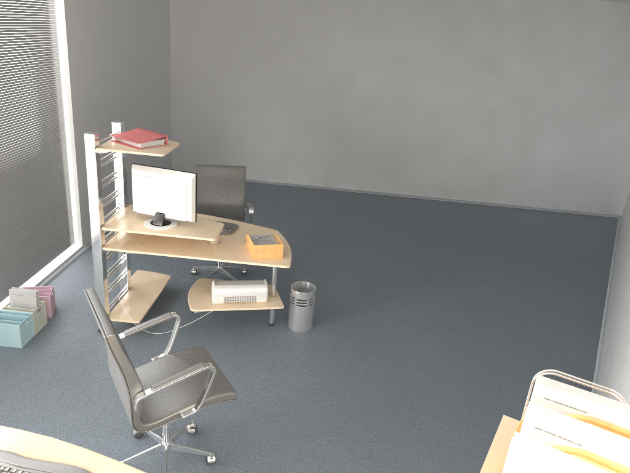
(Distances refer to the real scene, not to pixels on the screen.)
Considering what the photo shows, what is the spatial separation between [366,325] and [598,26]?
5707 mm

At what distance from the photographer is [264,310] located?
4.83 meters

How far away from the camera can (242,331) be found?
4.47m

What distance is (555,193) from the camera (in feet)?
27.4

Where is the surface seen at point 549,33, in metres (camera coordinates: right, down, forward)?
(3.24, -2.80, 7.53)

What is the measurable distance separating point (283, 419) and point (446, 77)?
5889 millimetres

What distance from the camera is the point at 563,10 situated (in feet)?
24.3

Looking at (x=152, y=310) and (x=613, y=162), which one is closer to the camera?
(x=152, y=310)

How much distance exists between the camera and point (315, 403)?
3.71 m

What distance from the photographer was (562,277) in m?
6.06

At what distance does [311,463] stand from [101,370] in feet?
5.45

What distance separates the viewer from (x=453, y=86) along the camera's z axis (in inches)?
309

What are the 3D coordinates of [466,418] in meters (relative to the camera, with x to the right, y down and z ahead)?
(1.03, 1.23, 3.69)

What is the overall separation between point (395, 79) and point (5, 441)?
688cm

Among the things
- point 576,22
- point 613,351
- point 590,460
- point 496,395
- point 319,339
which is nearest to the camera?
point 590,460

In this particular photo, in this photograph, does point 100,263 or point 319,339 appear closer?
point 100,263

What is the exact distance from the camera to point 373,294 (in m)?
5.28

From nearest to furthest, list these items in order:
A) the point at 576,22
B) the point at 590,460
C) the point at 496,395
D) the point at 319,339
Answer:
1. the point at 590,460
2. the point at 496,395
3. the point at 319,339
4. the point at 576,22

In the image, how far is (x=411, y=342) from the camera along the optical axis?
14.9 ft

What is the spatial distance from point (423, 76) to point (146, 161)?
160 inches

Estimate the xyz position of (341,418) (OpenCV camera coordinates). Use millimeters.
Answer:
(172, 1195, 3587)

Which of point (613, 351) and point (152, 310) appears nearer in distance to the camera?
point (613, 351)

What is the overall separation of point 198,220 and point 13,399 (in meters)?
1.72
